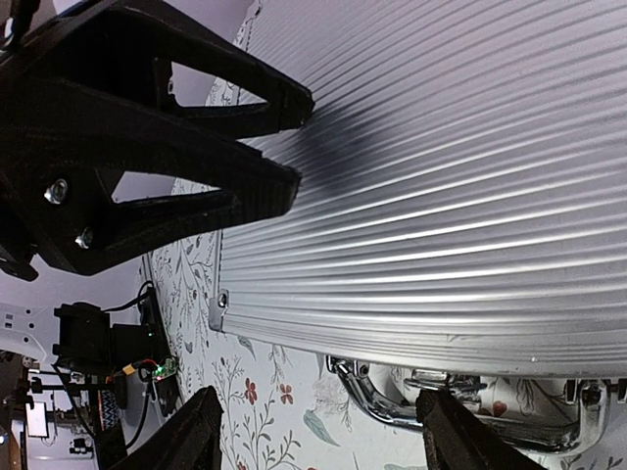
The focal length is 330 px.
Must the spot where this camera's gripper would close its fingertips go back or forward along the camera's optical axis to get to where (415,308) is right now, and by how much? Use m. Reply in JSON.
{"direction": "back", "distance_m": 0.024}

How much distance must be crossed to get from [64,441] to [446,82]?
12.520 feet

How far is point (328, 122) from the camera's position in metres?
0.104

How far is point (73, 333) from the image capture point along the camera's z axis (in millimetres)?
316

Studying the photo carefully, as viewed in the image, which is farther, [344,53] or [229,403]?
[229,403]

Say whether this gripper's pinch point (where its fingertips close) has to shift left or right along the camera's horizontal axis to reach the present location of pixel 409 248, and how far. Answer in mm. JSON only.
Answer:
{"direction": "right", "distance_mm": 20}

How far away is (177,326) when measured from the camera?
364mm

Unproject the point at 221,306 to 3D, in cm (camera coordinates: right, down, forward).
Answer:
(-4.1, 3.2, 14.0)

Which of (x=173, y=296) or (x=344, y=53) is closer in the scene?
(x=344, y=53)

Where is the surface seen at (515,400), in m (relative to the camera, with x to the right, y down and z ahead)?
(0.073, 0.061, 0.096)

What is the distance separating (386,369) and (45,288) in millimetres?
646

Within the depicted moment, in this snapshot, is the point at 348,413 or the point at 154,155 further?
the point at 348,413

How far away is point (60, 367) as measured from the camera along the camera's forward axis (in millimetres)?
309

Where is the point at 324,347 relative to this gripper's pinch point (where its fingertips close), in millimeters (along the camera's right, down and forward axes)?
(1, -21, -4)

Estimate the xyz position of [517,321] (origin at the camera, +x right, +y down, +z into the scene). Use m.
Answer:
(0.038, 0.016, 0.053)

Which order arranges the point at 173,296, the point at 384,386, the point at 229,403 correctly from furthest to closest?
the point at 173,296, the point at 229,403, the point at 384,386

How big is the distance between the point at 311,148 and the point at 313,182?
13mm

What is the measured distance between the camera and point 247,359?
236 millimetres

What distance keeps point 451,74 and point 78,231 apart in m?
0.108

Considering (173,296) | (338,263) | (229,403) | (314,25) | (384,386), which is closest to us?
(338,263)

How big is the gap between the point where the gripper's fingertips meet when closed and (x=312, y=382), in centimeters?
9.3

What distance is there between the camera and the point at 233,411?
24.2cm

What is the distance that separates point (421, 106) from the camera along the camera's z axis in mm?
76

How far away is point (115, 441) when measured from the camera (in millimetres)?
2403

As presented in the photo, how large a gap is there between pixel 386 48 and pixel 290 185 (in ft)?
0.168

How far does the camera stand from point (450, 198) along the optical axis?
0.068m

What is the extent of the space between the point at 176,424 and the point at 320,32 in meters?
0.141
